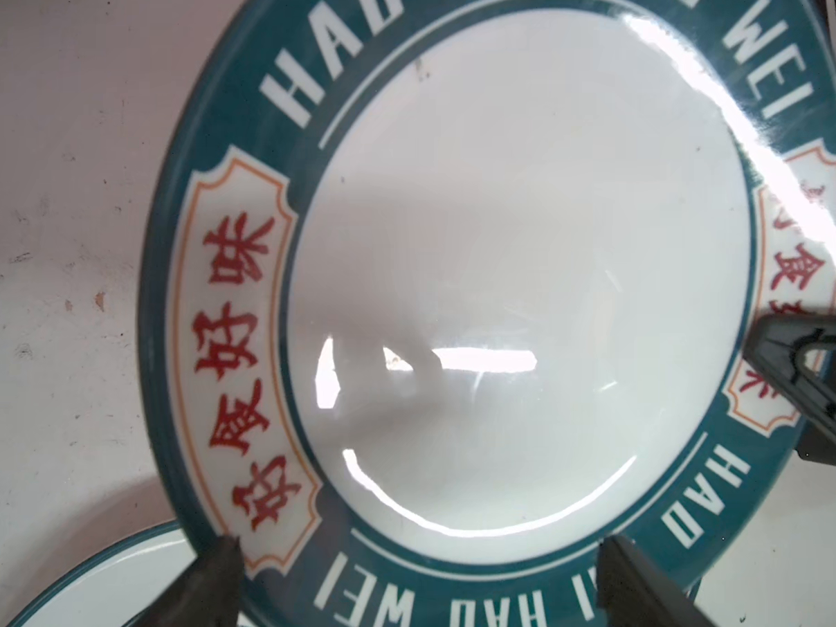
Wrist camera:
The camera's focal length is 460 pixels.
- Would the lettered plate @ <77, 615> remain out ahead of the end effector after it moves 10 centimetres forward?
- no
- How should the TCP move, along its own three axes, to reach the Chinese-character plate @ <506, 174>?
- Measured from the fingertips in the gripper's frame, the Chinese-character plate @ <506, 174> lies 2.2 centimetres right, 6.2 centimetres up and 5.5 centimetres forward.
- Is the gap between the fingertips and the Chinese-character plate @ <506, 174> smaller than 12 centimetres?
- yes
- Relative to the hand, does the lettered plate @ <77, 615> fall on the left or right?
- To grasp the lettered plate @ <77, 615>, the jaws have to slide left.
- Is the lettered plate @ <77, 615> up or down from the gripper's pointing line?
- To aim directly at the lettered plate @ <77, 615>, the end effector must shift, in its own frame, down.
